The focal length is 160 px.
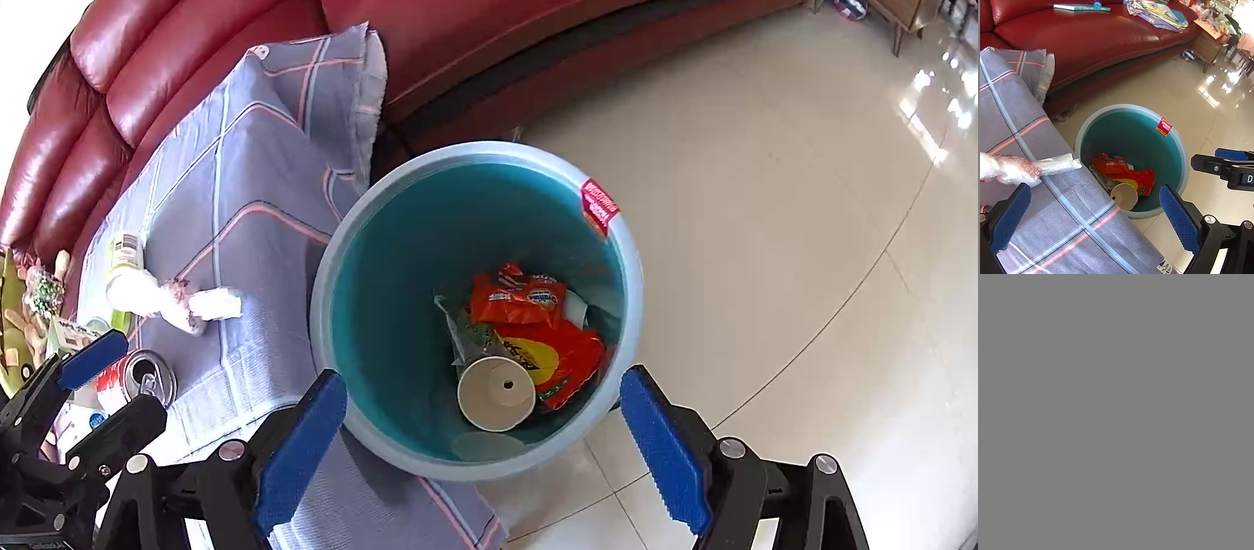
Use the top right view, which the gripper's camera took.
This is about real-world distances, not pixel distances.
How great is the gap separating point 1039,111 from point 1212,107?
146.5cm

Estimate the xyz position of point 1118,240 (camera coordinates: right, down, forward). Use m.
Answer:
(0.006, 0.126, 0.167)

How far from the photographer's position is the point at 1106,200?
0.188 meters

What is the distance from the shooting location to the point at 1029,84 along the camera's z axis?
37.7 cm

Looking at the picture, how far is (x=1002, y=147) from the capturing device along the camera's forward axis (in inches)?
7.19

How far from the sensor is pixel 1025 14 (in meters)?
0.586

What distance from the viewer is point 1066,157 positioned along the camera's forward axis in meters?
0.176

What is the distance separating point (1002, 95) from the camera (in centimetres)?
22.4

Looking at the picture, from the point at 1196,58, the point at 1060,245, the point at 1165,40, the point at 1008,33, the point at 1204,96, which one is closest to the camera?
the point at 1060,245

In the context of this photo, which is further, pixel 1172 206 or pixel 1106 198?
pixel 1106 198

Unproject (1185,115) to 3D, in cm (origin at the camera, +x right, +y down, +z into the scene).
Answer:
(49.7, -15.8, 108.1)

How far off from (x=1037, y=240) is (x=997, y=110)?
0.209 m

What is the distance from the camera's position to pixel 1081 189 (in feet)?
0.613

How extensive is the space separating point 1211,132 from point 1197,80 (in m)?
0.650

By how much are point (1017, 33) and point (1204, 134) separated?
1259mm

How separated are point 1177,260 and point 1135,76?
1199mm

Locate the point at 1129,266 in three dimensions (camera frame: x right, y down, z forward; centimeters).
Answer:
(2.2, 15.9, 15.2)

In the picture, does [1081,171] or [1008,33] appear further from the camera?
[1008,33]

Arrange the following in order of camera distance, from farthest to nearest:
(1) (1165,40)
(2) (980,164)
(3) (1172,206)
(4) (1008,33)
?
(1) (1165,40) > (4) (1008,33) > (2) (980,164) > (3) (1172,206)

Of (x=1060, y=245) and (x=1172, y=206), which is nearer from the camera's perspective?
(x=1172, y=206)

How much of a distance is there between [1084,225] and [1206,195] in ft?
2.899

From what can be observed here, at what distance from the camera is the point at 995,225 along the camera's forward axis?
2.03 inches

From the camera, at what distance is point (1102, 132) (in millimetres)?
381
